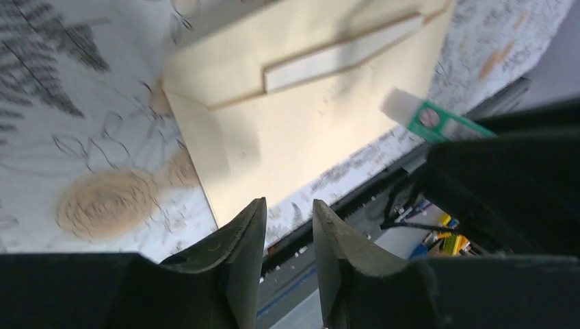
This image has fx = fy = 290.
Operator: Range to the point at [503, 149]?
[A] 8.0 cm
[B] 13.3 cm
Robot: B
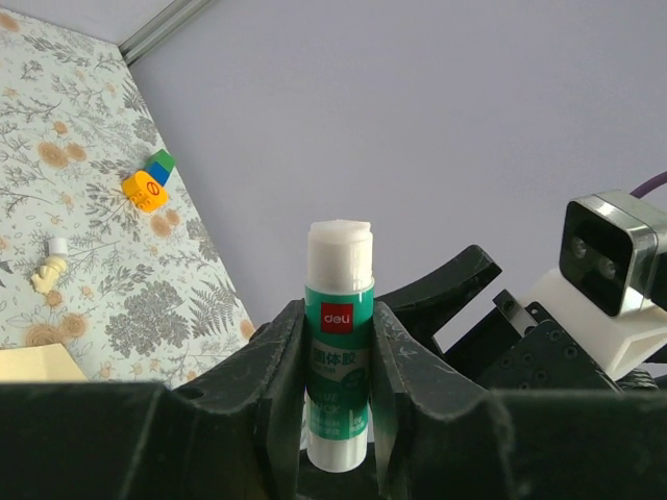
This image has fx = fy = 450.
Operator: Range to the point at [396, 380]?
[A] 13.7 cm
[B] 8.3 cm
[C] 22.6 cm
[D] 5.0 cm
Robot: B
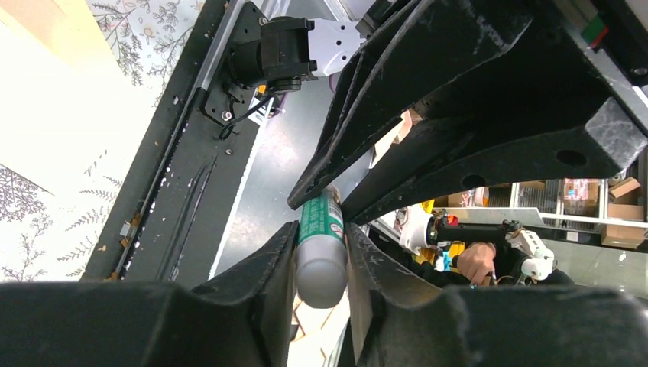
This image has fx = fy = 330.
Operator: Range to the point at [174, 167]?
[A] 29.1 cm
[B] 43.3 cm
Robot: B
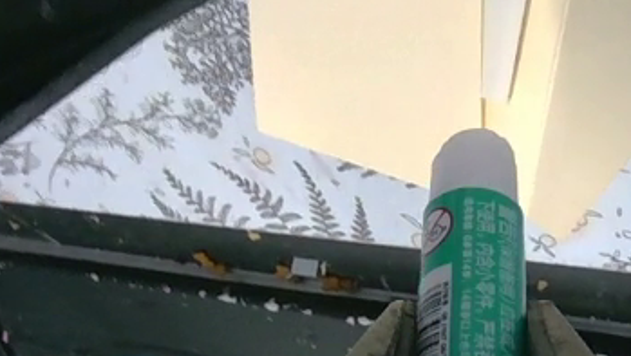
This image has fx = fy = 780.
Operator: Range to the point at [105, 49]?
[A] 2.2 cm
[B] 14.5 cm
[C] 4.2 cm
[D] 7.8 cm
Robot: B
